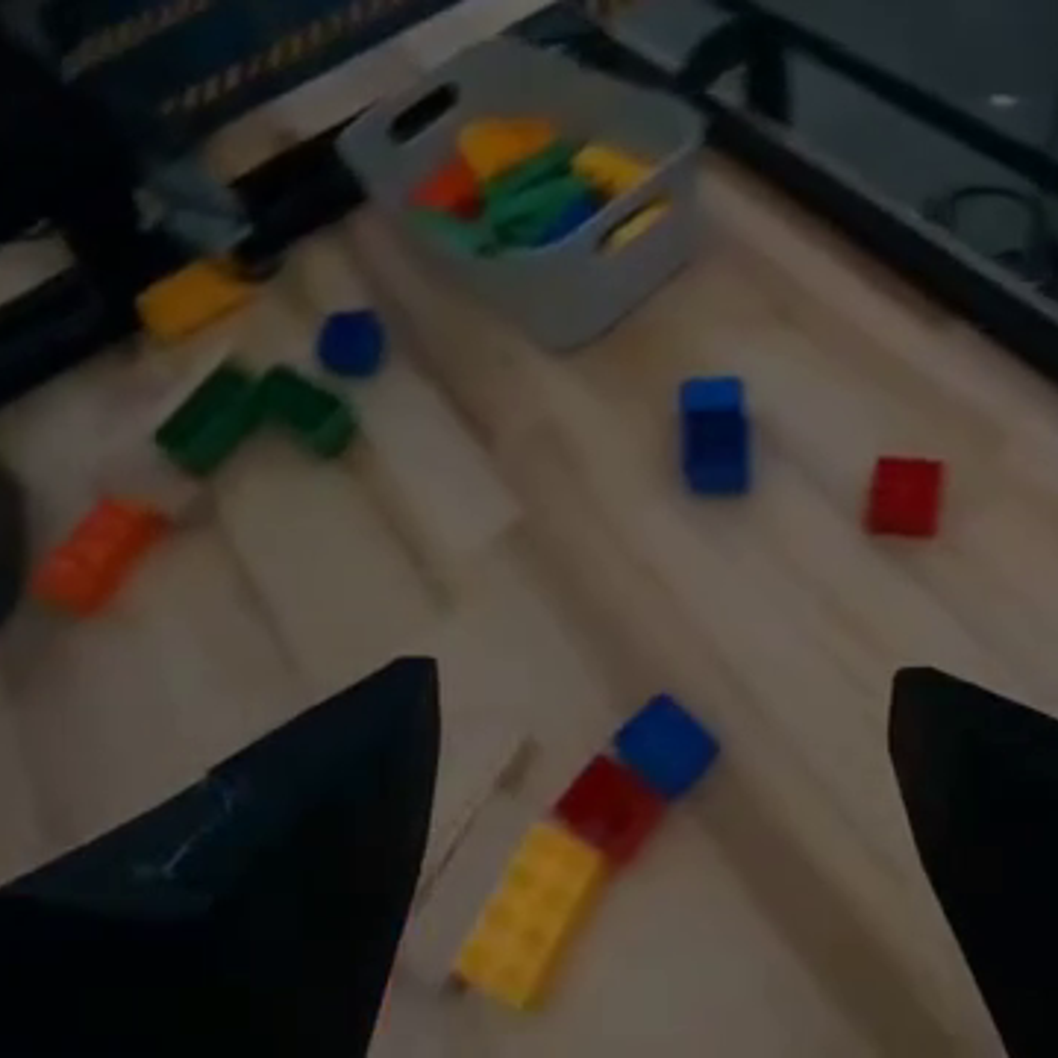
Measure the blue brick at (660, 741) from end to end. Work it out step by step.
Physical size ≈ 3.5 cm
Endpoints: (635, 716), (697, 778)
Size in pixels = √((697 - 635)² + (778 - 716)²) = 88 px
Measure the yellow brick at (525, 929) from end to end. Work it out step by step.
Physical size ≈ 6.5 cm
Endpoints: (488, 995), (576, 839)
Size in pixels = √((576 - 488)² + (995 - 839)²) = 179 px
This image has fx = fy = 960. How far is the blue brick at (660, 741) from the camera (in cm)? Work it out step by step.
Depth = focal length · physical size / size in pixels = 960 · 3.5 / 88 = 38.2 cm
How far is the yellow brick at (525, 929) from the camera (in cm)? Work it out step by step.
Depth = focal length · physical size / size in pixels = 960 · 6.5 / 179 = 34.9 cm
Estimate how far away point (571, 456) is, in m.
0.51
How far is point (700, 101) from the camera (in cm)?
63.2
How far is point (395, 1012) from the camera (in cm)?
37.1
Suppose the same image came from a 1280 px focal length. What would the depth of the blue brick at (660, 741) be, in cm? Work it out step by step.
Depth = focal length · physical size / size in pixels = 1280 · 3.5 / 88 = 50.9 cm
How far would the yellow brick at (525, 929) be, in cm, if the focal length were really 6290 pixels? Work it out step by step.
Depth = focal length · physical size / size in pixels = 6290 · 6.5 / 179 = 228.4 cm
